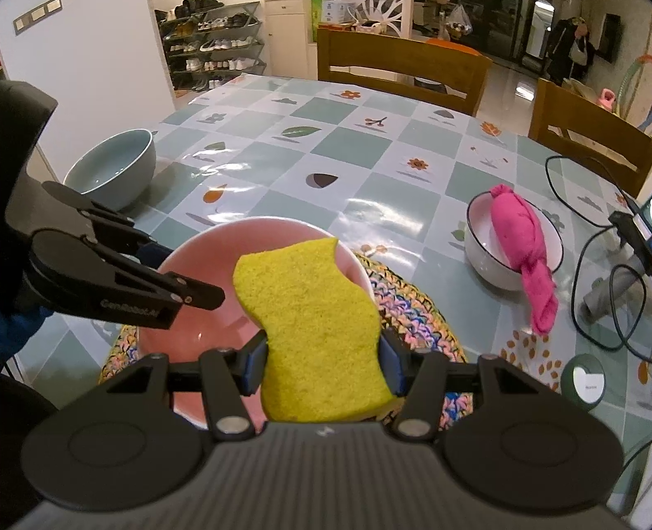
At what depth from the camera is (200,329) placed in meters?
0.218

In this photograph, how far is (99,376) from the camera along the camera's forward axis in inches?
9.17

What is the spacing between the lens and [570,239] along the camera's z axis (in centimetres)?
33.1

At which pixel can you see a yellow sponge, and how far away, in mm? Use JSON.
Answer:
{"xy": [315, 322], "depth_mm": 135}

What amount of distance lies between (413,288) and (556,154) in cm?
48.2

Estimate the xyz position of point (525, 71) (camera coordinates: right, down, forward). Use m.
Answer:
(3.112, -2.991, 3.318)

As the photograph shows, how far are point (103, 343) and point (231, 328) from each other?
164 mm

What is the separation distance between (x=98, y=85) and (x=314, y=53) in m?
1.747

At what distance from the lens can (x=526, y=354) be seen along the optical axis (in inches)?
9.62

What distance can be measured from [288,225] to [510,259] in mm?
196

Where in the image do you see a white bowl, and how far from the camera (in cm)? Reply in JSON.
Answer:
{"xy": [488, 260], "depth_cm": 25.1}

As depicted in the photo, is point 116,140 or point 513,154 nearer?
point 116,140

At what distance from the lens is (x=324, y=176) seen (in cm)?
40.1

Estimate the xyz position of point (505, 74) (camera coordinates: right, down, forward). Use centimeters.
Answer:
(252.1, -265.6, 313.1)

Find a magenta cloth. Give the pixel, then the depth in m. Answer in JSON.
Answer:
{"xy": [521, 239], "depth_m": 0.224}

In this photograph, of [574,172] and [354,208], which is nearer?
[354,208]

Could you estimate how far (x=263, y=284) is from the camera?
0.480 feet

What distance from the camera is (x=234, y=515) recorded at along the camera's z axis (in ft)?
0.108

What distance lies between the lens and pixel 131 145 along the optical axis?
392 mm

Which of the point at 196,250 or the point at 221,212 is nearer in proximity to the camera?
the point at 196,250

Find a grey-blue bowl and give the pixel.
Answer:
(117, 169)
